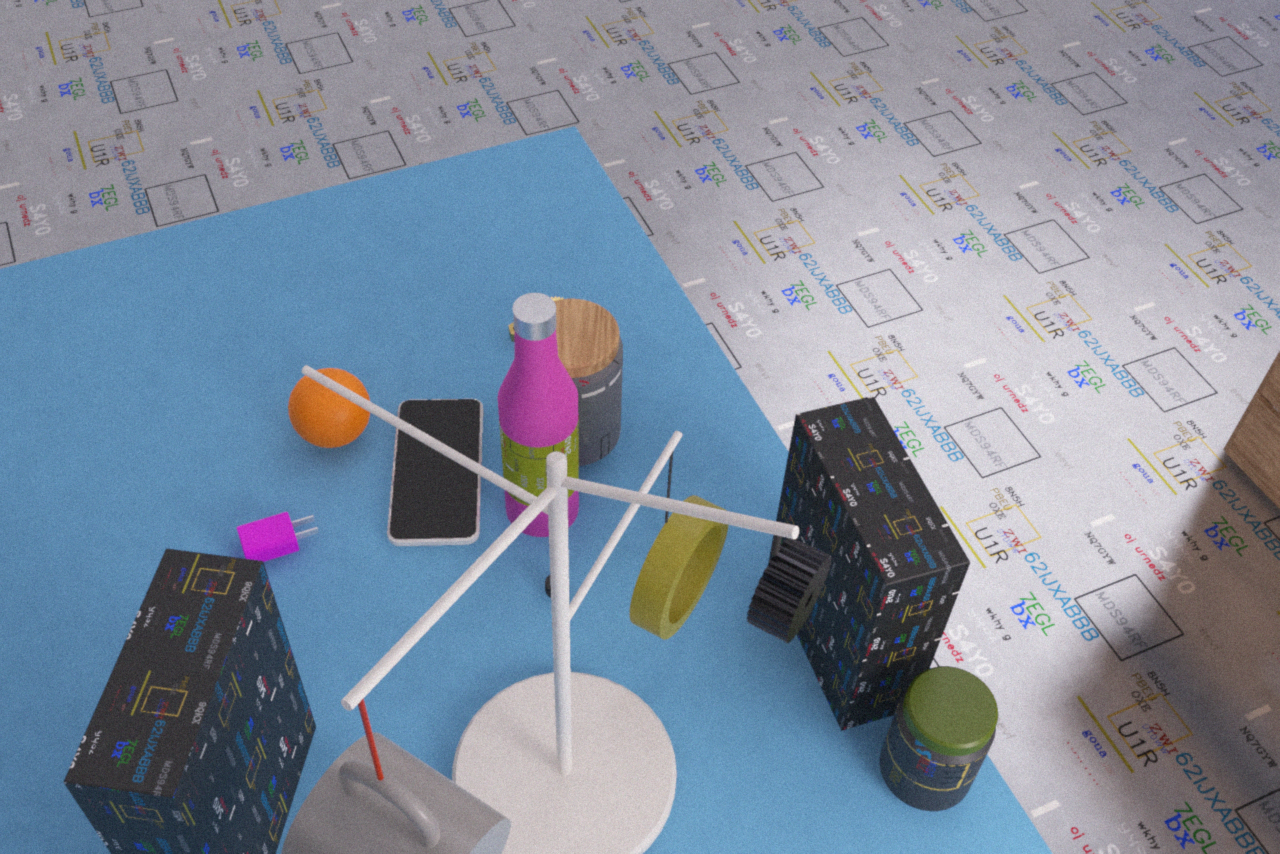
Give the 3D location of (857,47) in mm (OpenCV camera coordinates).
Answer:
(492, -859, 3054)

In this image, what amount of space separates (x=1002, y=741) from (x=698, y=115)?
4.939ft

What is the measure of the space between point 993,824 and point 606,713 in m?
0.28

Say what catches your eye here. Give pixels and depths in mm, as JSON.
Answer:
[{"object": "gear", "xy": [788, 589], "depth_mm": 628}, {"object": "jar", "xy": [939, 738], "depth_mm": 879}]

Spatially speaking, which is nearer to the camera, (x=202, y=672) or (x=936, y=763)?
(x=202, y=672)

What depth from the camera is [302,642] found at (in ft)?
3.35

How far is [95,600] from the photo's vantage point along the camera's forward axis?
1040mm

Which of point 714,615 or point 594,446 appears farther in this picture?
point 594,446

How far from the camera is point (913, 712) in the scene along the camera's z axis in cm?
89.0

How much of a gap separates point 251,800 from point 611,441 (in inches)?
16.68

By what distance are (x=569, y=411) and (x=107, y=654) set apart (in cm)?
39.2

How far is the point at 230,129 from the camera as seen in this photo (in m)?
2.79

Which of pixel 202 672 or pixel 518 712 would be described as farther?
pixel 518 712

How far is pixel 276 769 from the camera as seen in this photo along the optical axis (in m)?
0.89

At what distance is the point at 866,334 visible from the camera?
2470 millimetres

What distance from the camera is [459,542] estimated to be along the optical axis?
108.0 cm

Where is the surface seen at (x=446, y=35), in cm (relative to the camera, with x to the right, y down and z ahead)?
(-43.5, -88.1, 303.4)

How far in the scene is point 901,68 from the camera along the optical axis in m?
3.01
